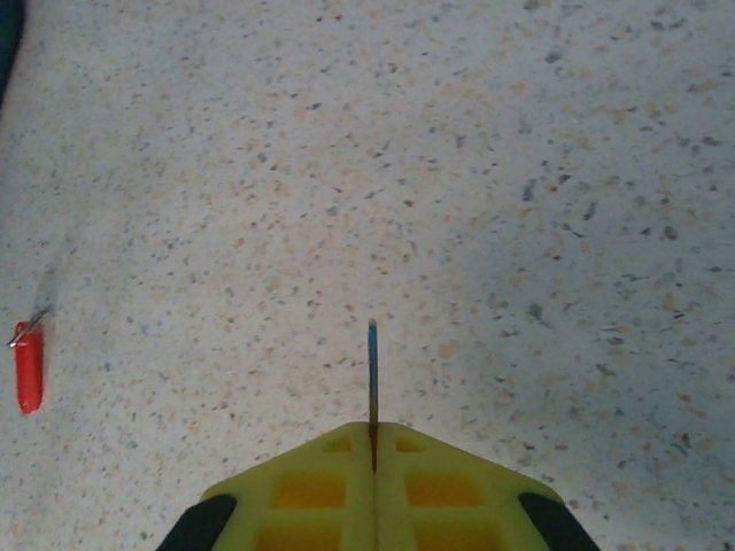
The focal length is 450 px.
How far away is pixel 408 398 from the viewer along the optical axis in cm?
13.2

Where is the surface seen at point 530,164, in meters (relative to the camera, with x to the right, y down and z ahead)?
(0.043, -0.031, 0.120)

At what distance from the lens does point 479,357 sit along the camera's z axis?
0.12m

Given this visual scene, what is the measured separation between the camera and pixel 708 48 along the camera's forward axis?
0.335ft

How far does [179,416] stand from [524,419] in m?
0.13

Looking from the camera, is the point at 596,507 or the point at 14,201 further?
the point at 14,201

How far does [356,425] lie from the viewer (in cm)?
8.9

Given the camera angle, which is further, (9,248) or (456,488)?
(9,248)

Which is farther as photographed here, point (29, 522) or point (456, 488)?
point (29, 522)

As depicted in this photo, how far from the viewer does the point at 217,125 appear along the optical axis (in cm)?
18.2

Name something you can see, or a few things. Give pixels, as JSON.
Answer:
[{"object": "key", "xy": [372, 373]}]

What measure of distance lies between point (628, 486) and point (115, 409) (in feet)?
0.66

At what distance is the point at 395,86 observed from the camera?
0.14 meters

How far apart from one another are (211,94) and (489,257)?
136 millimetres

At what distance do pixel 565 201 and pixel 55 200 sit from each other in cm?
25.5

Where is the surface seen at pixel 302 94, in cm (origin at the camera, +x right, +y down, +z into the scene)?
(-2.4, -6.7, 16.1)

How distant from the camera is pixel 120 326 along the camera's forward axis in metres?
0.20

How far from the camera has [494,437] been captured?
11.9cm
